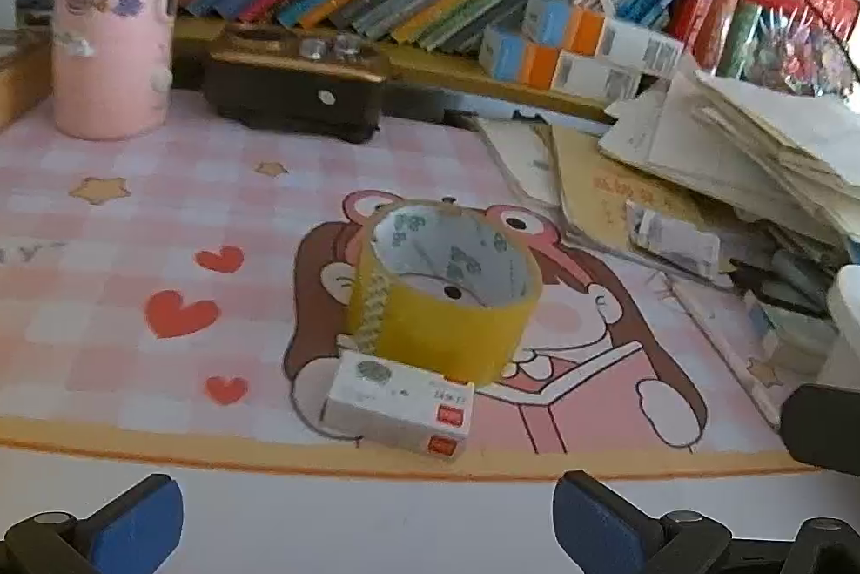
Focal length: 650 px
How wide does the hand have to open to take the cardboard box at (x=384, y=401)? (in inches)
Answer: 1.3 inches
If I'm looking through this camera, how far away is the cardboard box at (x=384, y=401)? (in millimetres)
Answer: 240 millimetres
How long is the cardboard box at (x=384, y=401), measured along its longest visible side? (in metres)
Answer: 0.053 metres
